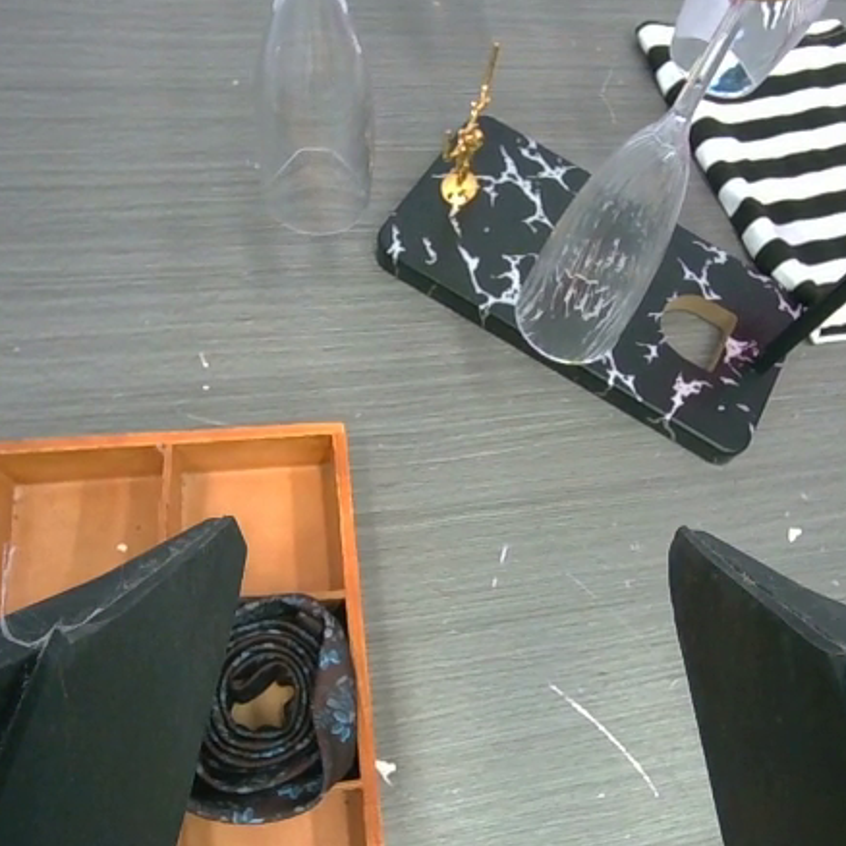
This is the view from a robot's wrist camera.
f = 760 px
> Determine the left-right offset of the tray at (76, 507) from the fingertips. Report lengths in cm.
20.0 centimeters left
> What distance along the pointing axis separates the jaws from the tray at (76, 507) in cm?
Approximately 14.3 centimeters
